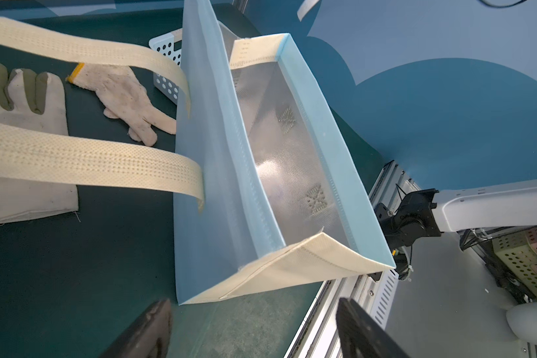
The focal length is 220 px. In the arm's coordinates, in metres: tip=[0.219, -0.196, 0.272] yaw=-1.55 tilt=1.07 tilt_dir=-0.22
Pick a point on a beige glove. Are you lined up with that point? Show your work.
Beige glove: pixel (121, 93)
Spot straight below the gripper: (180, 317)
Offset right in the image ≈ -0.162 m
Offset up in the image ≈ 0.322 m
Image right, in the arm's axes = (cos(yaw), sin(yaw)) = (cos(-1.55), sin(-1.55)) = (0.021, -1.000)
Image up, in the arm's axes = (-sin(yaw), cos(yaw)) = (1.000, 0.021)
Move = offset right × image right + offset up × image up = -0.162 × (0.021, -1.000) + 0.322 × (1.000, 0.021) = (0.319, 0.169) m
Target = tip + move = (0.219, -0.196) + (0.319, 0.169) = (0.538, -0.027) m
Length of the move = √(0.319² + 0.169²) = 0.361 m
Lined up (within 0.02 m)? 0.361 ≥ 0.02, so no
